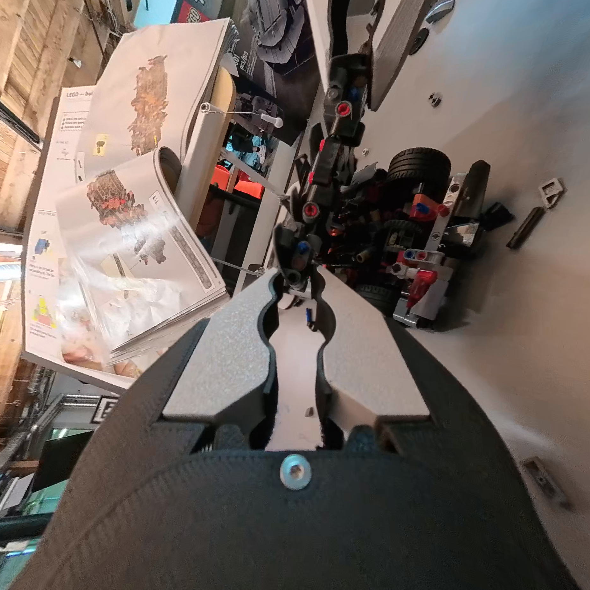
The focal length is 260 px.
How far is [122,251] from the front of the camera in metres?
0.299

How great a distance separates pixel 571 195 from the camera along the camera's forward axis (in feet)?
0.422

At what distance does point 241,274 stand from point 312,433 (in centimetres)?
46.4

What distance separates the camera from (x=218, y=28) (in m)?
0.335

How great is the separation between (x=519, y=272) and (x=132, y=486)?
0.611 ft

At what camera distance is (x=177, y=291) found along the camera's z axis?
28.5cm

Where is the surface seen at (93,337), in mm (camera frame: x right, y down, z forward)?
(-275, 57, 354)

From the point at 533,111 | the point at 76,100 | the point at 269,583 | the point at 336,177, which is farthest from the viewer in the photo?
the point at 76,100

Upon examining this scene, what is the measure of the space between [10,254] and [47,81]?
122.11 inches

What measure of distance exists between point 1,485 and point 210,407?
7158 mm

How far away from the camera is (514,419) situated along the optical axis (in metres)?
0.126

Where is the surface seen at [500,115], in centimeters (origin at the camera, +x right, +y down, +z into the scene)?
(14.0, -12.3, 17.2)

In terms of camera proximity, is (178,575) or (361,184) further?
(361,184)

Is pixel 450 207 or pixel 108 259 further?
pixel 108 259

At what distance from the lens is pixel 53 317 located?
0.393m

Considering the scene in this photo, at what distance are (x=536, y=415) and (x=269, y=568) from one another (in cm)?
14.3

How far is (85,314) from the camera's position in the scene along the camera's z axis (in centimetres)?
35.4

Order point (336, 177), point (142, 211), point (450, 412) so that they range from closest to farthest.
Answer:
point (450, 412)
point (336, 177)
point (142, 211)

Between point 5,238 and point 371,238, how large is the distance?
5.032m

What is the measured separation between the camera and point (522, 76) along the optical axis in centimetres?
16.5

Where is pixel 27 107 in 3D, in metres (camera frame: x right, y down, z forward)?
(-4.075, -2.867, 3.958)

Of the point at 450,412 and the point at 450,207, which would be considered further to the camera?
the point at 450,207

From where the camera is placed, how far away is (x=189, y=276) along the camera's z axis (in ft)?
0.902
